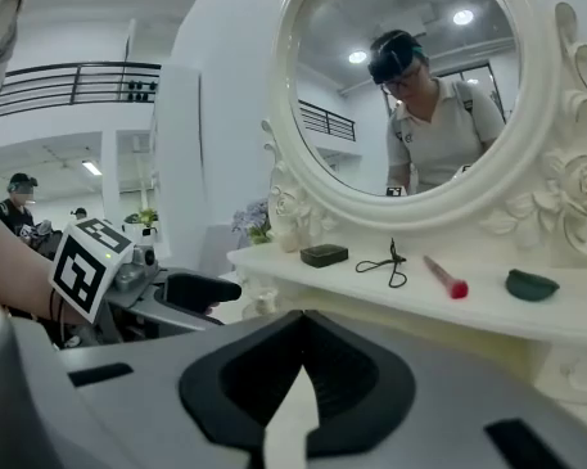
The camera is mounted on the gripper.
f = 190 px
In this photo, of the spot at pixel column 208, row 262 and the spot at pixel column 158, row 310, the one closer to the camera is the spot at pixel column 158, row 310.
In this photo, of the spot at pixel column 398, row 201 and the spot at pixel column 195, row 89, the one closer to the camera is the spot at pixel column 398, row 201.
In this photo, of the spot at pixel column 303, row 170 and the spot at pixel column 445, row 260, the one closer to the camera is the spot at pixel column 445, row 260.
Looking through the camera, the spot at pixel column 303, row 273 is about 0.295 metres away.
Taking depth into account, the spot at pixel column 303, row 170 and the spot at pixel column 158, row 310 are 0.338 metres apart.
Measured in 3D, the distance from the spot at pixel column 398, row 201 to the spot at pixel column 303, row 273 is 0.178 metres.
The spot at pixel column 445, row 260 and the spot at pixel column 208, row 262 sit about 0.980 metres from each other.
